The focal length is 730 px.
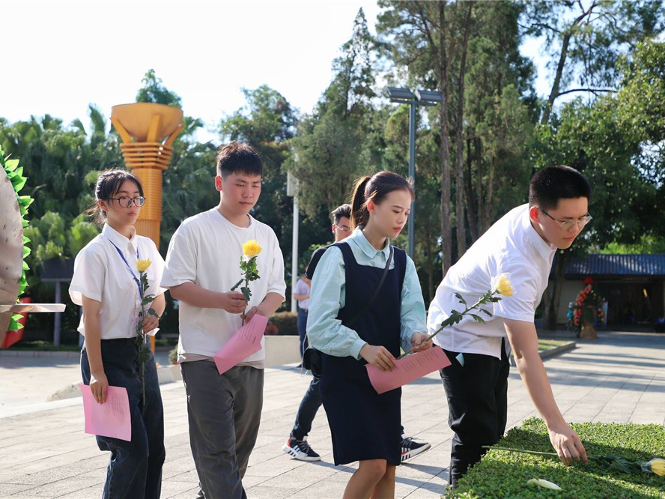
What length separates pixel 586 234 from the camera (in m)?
30.4

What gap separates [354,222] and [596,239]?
2908 cm

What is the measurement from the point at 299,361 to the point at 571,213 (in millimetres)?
12938

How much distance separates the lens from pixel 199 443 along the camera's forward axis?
3.57 m

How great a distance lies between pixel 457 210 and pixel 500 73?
6.44 meters

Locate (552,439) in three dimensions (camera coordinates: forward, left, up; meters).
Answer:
(2.85, -0.86, -0.74)

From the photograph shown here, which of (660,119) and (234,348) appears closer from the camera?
(234,348)

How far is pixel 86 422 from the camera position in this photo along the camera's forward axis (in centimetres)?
355

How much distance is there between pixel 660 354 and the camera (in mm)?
21079

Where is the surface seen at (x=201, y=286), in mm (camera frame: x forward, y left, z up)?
(3692, 665, -189)

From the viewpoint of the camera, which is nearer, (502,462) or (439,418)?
(502,462)

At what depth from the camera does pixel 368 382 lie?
320 centimetres

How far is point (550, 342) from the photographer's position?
21.6 m

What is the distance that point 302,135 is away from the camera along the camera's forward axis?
2840cm

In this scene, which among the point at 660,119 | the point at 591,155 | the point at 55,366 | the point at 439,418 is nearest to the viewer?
the point at 439,418

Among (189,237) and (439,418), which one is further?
(439,418)

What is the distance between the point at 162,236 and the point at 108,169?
25.1 m

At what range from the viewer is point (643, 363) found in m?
17.5

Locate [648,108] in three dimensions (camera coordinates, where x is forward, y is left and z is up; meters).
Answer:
(23.76, -10.29, 4.60)

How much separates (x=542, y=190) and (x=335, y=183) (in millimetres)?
24188

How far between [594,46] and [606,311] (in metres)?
14.9

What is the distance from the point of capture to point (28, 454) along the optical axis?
6.19 metres

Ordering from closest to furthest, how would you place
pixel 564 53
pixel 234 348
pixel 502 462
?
pixel 502 462, pixel 234 348, pixel 564 53
